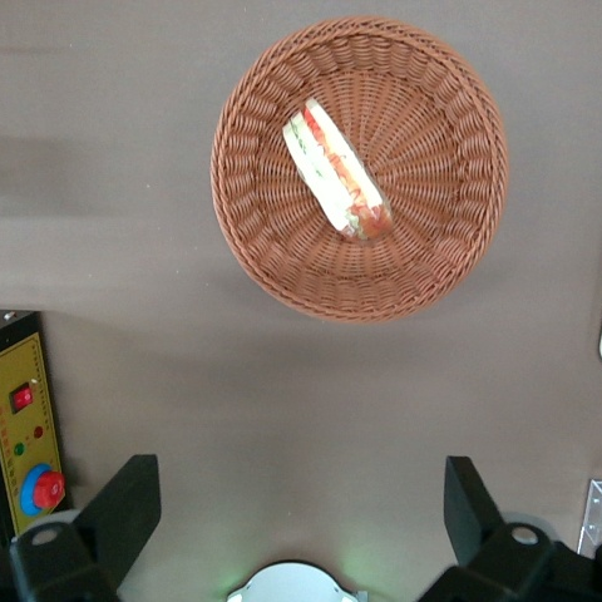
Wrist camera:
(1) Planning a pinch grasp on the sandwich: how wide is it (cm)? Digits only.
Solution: 5.2
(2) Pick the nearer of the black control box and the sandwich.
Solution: sandwich
